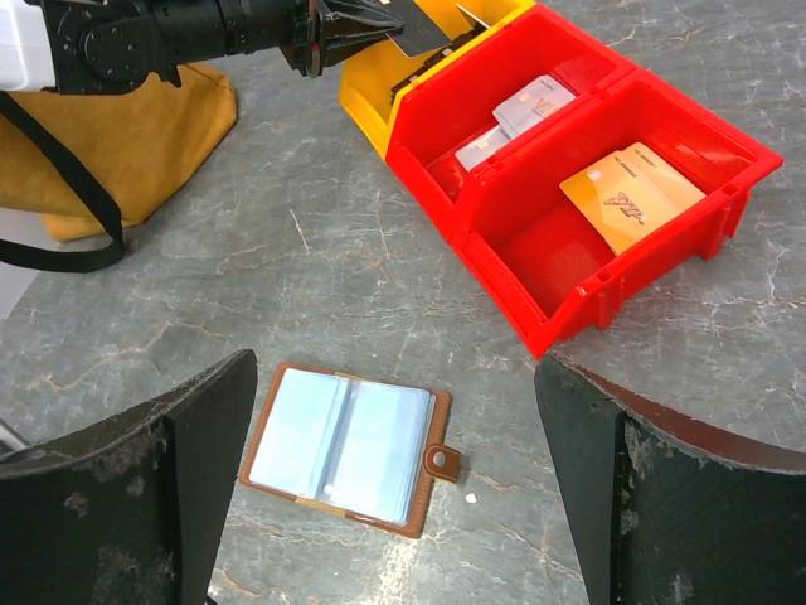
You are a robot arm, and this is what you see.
(1) What forward advance puts the fingertips level with the orange-gold card at [625, 207], in mm?
Solution: 200
(2) how far sideways is the card holder at [348, 446] from the tool tip
Measure in mm.
Solution: 37 to the left
(3) tcp to the card holder at [348, 446] along the approach axis, how far
Measure in mm.
Solution: 73
(4) How much left-right adjustment before the fingers are lined up with the orange-gold card at [625, 207], in mm?
Solution: 169 to the right
